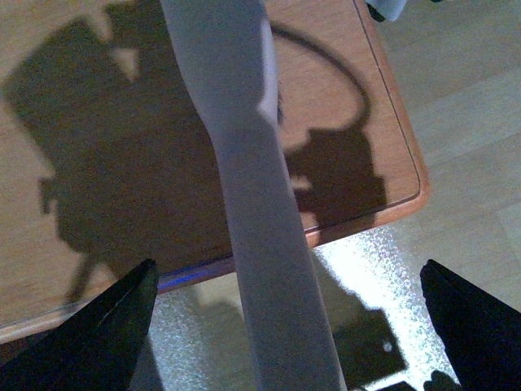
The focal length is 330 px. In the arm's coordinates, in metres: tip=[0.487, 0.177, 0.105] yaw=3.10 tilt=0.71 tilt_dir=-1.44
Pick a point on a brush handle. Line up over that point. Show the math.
Brush handle: at (261, 228)
Where the gripper would land: (286, 272)
Error right in the picture ≈ -0.008 m
Error up in the picture ≈ 0.014 m
Picture right, in the arm's axes = (cos(yaw), sin(yaw)) = (cos(3.10), sin(3.10)) = (-0.999, 0.042)
Picture up, in the arm's axes = (-sin(yaw), cos(yaw)) = (-0.042, -0.999)
Move = error right * picture right + error up * picture up = -0.008 * (-0.999, 0.042) + 0.014 * (-0.042, -0.999) = (0.007, -0.014) m
Goal = tip + move = (0.487, 0.177) + (0.007, -0.014) = (0.494, 0.163) m
Distance to move = sqrt(0.007^2 + (-0.014)^2) = 0.016 m
Lined up before the move (within 0.02 m)? 0.016 < 0.02, so yes
